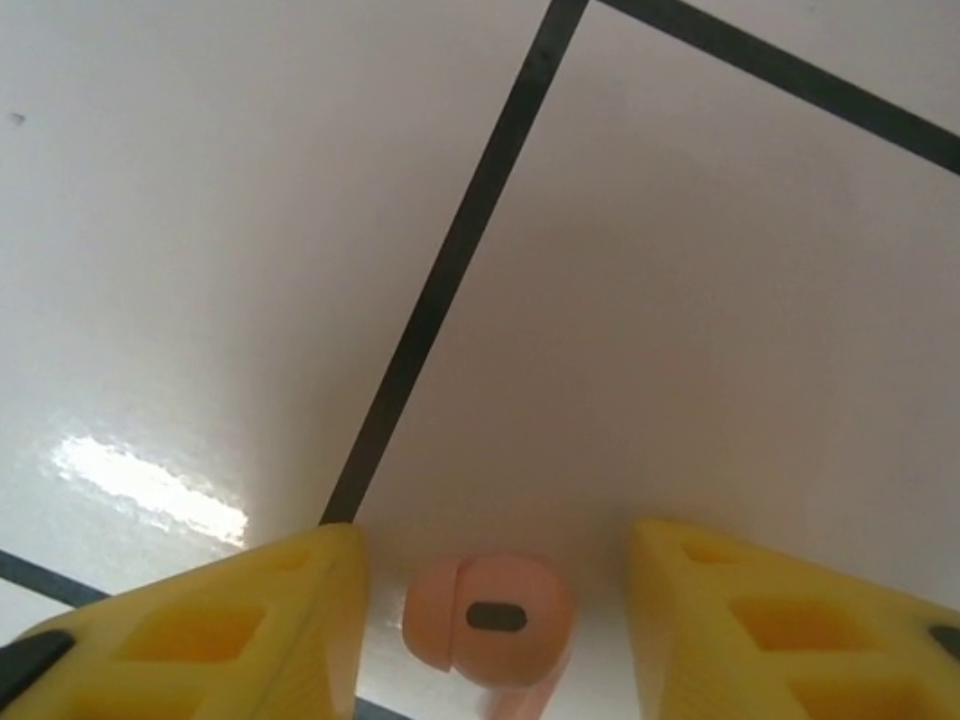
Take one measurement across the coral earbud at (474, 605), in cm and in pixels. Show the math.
Real span ~ 2.0 cm
Edges: (429, 567), (558, 676)
Span in the image = sqrt((558 - 429)**2 + (676 - 567)**2) = 169 px
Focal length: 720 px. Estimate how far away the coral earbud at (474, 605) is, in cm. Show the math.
Distance from the camera = focal length * real span / span in the image = 720 * 2.0 / 169 = 8.5 cm
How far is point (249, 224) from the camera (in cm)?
8.7
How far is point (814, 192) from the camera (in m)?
0.085
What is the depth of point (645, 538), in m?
0.083
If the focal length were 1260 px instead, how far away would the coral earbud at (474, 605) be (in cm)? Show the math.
Distance from the camera = focal length * real span / span in the image = 1260 * 2.0 / 169 = 14.9 cm
